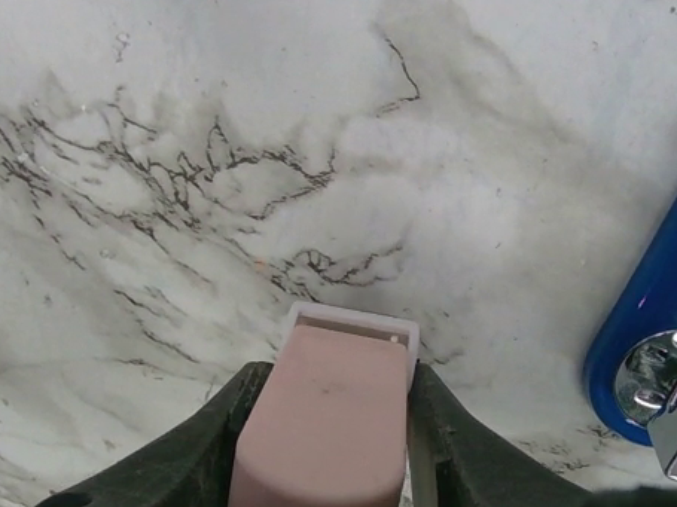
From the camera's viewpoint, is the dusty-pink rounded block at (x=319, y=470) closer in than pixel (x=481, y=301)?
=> Yes.
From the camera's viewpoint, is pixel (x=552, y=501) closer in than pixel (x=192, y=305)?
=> Yes.
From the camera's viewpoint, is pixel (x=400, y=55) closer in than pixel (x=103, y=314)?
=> Yes.
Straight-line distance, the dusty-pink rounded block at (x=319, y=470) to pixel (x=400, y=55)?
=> 8.9 cm.
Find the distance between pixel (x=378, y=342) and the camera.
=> 13.2 cm.
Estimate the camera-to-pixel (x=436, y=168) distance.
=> 14.6 cm.
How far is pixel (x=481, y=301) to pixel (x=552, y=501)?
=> 9.2 cm.
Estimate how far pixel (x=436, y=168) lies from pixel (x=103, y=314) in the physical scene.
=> 10.3 cm.
